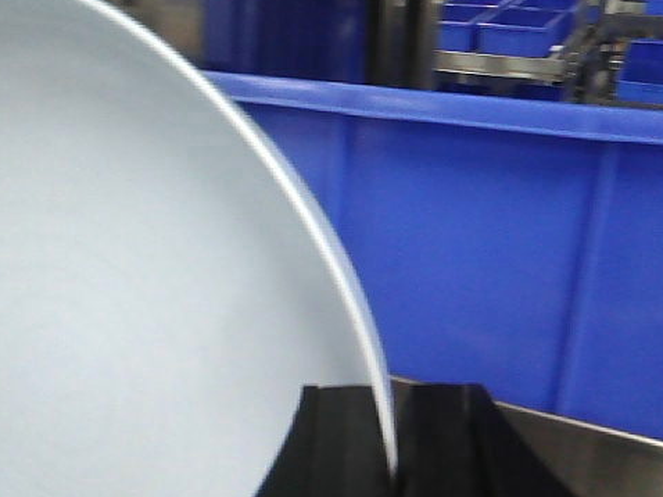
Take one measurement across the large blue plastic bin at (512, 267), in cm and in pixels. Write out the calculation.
Real size ≈ 15.7 cm
Edges: (501, 398), (526, 101)
Size in pixels = √((526 - 501)² + (398 - 101)²) = 298 px
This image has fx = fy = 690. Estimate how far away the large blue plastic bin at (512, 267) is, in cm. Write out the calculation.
Depth = focal length · real size / size in pixels = 690 · 15.7 / 298 = 36.4 cm
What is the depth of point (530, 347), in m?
0.356
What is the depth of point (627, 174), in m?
0.315
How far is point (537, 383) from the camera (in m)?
0.360
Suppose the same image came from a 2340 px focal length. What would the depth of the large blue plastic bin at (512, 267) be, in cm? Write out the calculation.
Depth = focal length · real size / size in pixels = 2340 · 15.7 / 298 = 123.3 cm
